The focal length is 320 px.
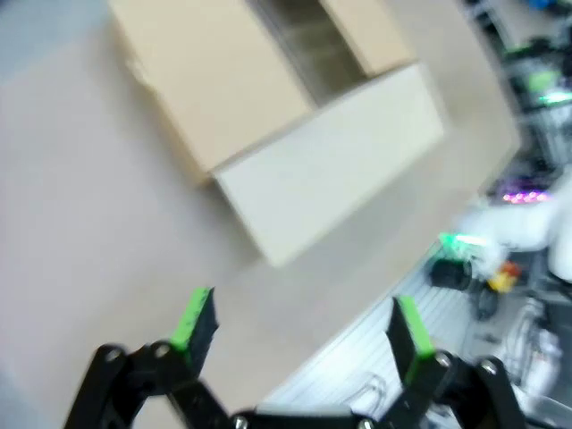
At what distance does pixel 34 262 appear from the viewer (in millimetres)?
315

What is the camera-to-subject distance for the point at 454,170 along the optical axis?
0.60 metres

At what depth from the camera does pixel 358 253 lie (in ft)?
1.64

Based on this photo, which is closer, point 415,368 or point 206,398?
point 206,398

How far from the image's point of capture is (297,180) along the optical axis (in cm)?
34.6

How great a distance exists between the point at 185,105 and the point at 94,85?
176 millimetres

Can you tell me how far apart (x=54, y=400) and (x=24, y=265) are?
0.612 feet

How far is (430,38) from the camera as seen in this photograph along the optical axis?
1.936ft

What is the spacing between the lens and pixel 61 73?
0.33m

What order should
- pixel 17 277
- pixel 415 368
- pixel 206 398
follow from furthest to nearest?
pixel 17 277, pixel 415 368, pixel 206 398

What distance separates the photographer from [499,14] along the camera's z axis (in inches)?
40.09

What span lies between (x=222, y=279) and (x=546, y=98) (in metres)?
1.66

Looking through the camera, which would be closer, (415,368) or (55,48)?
(415,368)

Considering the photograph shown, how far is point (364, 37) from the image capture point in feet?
1.25

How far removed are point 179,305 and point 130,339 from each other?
0.262 feet

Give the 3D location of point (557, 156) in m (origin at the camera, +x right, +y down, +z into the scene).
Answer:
(1.418, -0.326, 1.246)

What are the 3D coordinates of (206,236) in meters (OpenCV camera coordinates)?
(-0.102, 0.022, 0.408)
